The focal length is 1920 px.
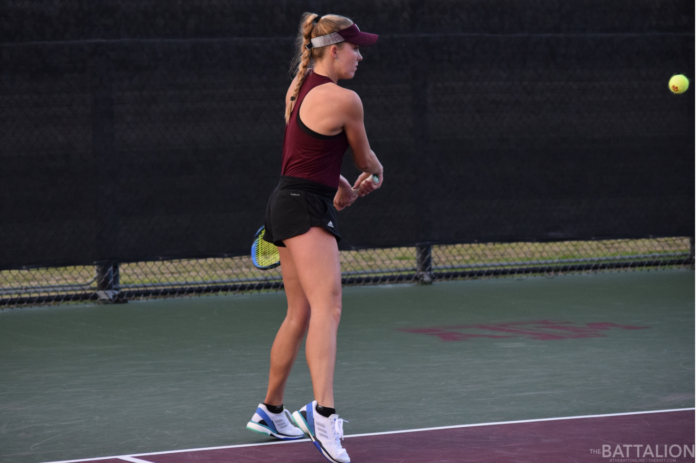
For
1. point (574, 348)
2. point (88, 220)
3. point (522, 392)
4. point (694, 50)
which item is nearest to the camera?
point (522, 392)

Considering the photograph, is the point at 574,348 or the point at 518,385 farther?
the point at 574,348

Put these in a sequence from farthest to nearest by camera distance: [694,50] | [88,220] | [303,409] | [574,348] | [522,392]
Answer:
[694,50], [88,220], [574,348], [522,392], [303,409]

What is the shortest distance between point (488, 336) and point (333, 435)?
4.89m

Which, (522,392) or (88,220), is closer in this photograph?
(522,392)

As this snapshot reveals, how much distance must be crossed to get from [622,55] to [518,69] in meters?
0.99

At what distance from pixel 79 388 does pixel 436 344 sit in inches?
99.0

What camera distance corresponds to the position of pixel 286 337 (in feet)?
22.8

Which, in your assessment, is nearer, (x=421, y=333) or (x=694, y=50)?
(x=421, y=333)

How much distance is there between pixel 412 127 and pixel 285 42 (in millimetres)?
1297

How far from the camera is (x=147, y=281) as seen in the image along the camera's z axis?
51.3 ft

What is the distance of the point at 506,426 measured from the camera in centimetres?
717

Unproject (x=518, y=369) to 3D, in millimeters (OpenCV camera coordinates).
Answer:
(820, 665, 9250)

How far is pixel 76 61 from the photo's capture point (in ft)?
43.3

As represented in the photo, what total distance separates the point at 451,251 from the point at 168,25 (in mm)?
4560

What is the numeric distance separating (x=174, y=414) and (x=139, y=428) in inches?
17.5

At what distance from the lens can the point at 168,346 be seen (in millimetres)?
10789

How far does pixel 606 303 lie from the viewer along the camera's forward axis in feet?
43.8

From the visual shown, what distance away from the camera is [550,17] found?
50.3 feet

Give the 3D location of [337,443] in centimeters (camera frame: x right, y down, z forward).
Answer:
(-4, 69, 622)

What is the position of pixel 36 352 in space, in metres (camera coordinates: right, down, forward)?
(-1.71, 0.66, 10.55)

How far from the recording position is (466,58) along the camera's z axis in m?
14.9

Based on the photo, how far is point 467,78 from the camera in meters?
15.0
